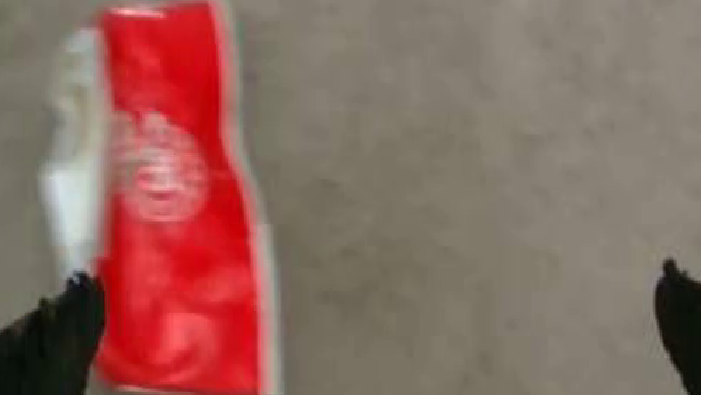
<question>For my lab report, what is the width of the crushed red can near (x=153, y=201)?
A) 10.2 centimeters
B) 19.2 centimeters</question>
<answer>A)</answer>
